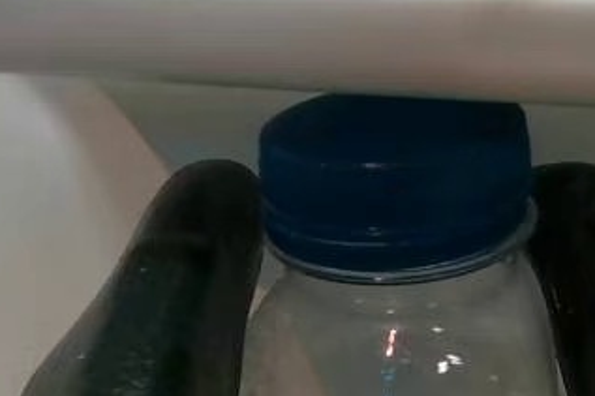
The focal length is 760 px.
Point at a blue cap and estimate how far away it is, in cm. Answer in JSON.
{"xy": [376, 182], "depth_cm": 7.3}
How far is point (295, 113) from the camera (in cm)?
8.3
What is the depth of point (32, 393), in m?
0.06
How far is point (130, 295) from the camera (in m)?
0.07
